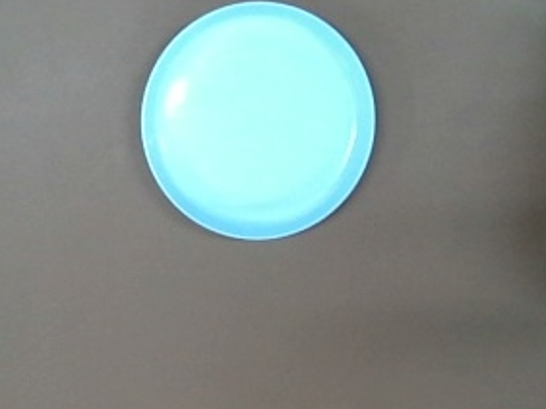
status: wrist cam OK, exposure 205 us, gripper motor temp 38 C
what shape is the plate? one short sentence The plate is round.
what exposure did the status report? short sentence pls The reported exposure is 205 us.
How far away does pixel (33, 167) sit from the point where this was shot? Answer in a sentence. Pixel (33, 167) lies at roughly 24.5 inches from the camera.
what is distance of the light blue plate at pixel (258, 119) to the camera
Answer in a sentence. The z-distance from the camera to the light blue plate at pixel (258, 119) is 24.3 inches.
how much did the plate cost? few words Can't tell from the photo.
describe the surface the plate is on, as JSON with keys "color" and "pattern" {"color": "grey-brown", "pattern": "plain"}
